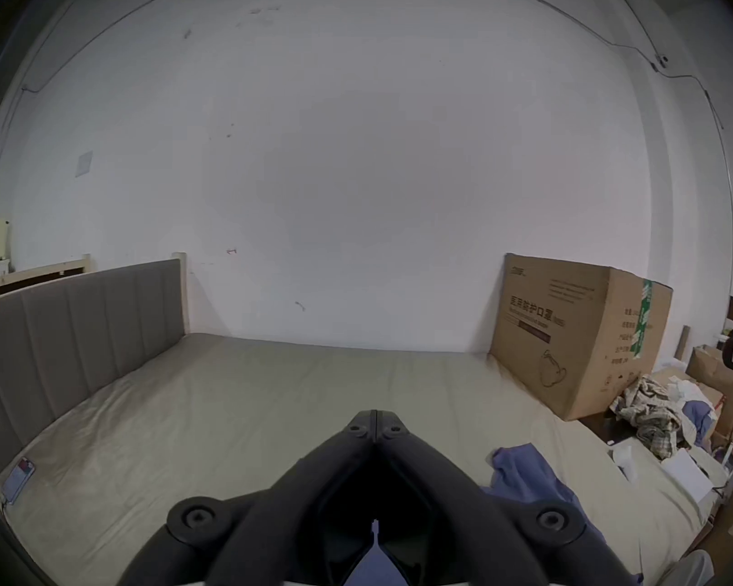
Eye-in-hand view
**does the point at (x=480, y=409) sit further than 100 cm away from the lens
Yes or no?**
No

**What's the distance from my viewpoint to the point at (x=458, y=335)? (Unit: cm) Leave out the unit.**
115.8

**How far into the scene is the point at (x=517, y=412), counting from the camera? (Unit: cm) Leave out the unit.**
65.8

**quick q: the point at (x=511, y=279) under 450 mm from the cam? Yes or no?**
No

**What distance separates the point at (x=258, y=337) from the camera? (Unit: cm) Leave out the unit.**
113.6

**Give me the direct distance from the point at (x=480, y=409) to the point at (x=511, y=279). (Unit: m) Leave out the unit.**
0.647

